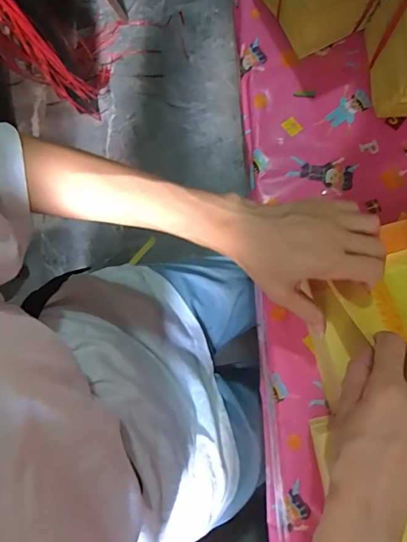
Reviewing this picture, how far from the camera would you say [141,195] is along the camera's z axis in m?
0.35

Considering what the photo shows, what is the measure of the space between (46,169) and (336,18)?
0.33 meters

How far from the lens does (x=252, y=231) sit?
0.34 metres

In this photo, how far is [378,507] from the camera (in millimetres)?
269

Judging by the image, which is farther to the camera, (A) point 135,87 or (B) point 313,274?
(A) point 135,87

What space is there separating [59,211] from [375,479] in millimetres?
316

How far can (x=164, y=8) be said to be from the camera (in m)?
1.31

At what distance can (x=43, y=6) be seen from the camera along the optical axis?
122.8cm

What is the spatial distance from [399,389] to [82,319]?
363mm

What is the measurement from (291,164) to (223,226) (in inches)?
6.83

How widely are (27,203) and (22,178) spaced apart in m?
0.03

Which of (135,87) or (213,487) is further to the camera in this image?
(135,87)

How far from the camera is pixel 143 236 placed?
1.26 metres

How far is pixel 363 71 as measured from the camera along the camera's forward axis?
472mm

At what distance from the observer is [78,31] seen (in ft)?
4.39

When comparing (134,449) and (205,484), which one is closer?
(134,449)

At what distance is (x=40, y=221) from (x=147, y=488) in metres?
0.94

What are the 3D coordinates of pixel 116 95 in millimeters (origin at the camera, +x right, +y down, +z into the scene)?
(-265, -555, 1300)

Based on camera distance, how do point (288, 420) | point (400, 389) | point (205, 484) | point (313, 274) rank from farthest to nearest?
point (205, 484) → point (288, 420) → point (313, 274) → point (400, 389)

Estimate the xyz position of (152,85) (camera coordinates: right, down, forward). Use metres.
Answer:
(-0.157, -0.600, 1.312)

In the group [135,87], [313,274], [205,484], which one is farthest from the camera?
[135,87]

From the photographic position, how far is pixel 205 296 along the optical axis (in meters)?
0.63

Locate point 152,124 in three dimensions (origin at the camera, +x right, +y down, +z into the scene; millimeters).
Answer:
(-154, -467, 1297)
